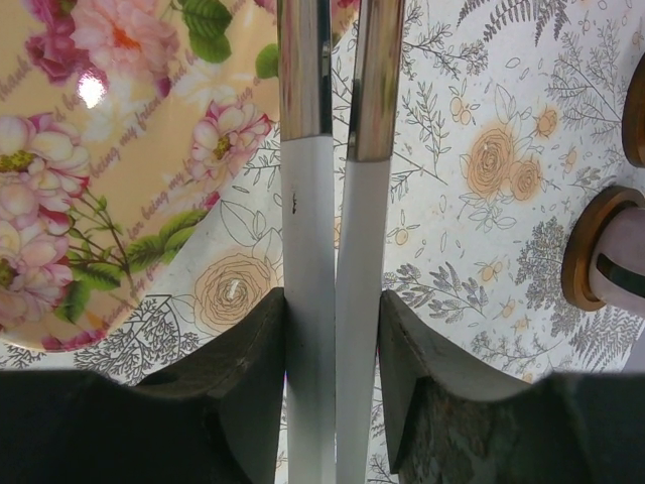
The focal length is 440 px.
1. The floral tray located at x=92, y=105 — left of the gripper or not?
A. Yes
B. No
A.
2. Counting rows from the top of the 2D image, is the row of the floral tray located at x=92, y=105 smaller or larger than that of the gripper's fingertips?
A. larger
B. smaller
B.
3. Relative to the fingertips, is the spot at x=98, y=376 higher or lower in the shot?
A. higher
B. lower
B.
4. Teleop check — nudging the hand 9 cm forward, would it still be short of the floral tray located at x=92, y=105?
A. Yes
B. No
B.
